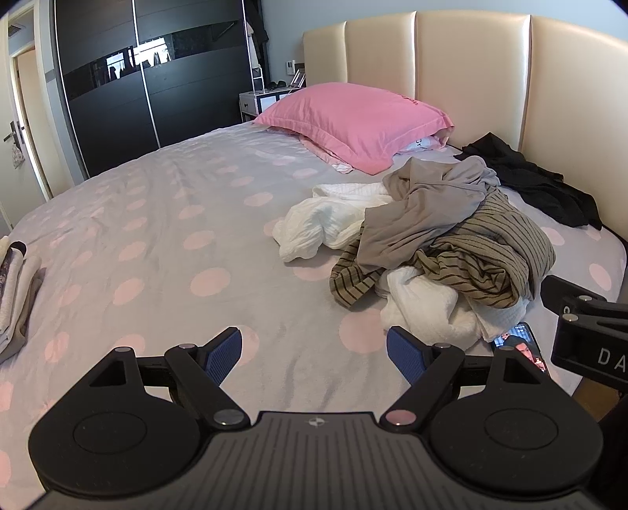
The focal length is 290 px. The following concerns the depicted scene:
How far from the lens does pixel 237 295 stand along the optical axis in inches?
17.20

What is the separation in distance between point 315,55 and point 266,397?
1688mm

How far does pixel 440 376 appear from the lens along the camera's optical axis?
0.077 m

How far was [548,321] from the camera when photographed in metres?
0.335

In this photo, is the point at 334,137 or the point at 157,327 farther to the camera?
the point at 334,137

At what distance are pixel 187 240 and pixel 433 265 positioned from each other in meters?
0.479

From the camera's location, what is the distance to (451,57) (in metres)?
0.722

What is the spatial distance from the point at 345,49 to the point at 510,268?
1.351 m

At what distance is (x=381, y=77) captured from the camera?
1036mm

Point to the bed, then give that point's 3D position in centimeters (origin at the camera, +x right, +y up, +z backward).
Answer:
[165, 251], at (-31.3, 2.9, -55.1)

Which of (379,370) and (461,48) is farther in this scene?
(461,48)

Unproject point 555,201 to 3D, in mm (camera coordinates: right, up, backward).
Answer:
(586, 159, -539)

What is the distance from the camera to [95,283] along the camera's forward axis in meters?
0.483

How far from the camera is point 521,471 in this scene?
0.118 ft

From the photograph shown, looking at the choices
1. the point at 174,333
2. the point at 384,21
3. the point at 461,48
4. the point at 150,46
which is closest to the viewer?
the point at 174,333

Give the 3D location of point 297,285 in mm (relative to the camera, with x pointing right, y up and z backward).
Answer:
(-31, -29, -445)

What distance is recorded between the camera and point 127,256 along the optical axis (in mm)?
550

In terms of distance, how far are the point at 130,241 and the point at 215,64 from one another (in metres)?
2.003
